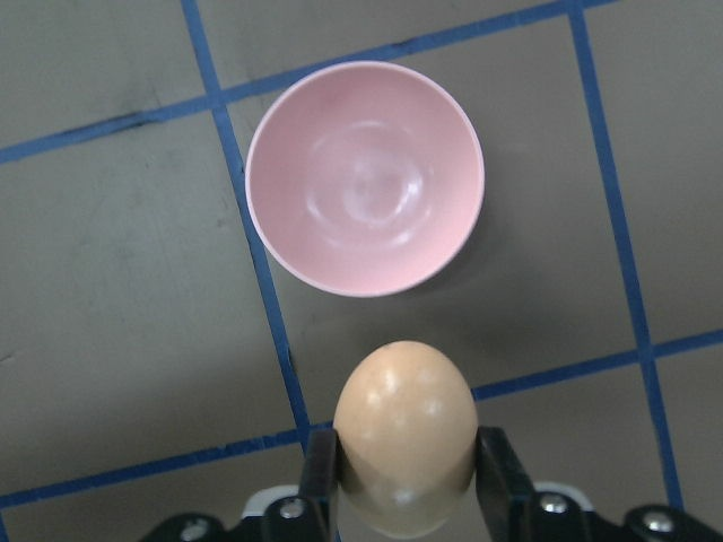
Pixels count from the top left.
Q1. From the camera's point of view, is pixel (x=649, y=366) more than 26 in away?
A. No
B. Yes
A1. A

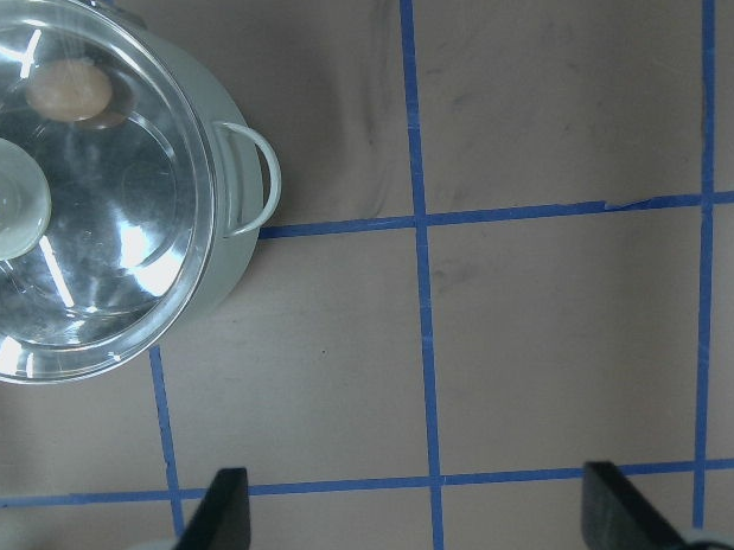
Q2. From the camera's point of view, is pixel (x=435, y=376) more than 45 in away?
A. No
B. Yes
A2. A

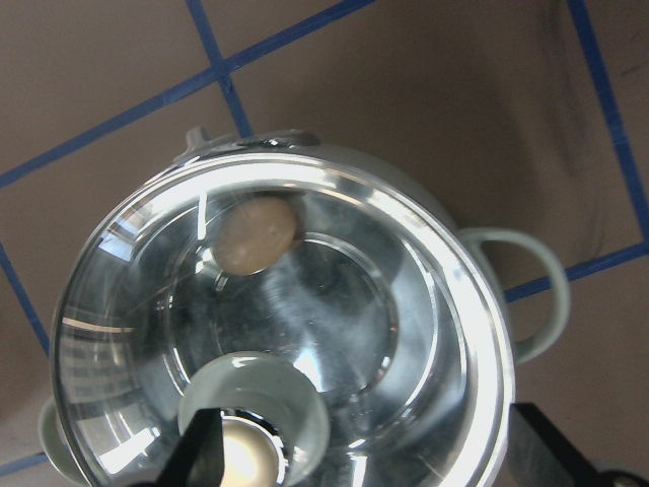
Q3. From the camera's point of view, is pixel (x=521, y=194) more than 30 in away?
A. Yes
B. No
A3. B

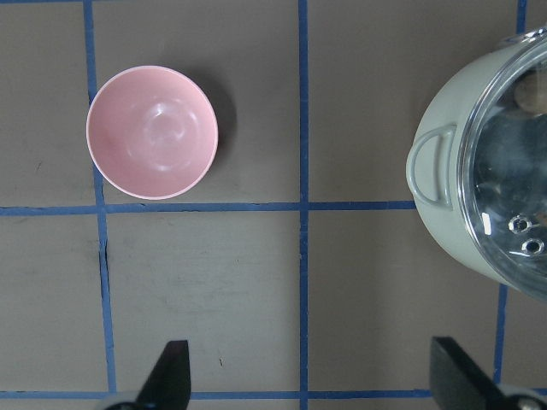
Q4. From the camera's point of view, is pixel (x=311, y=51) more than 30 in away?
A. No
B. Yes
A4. A

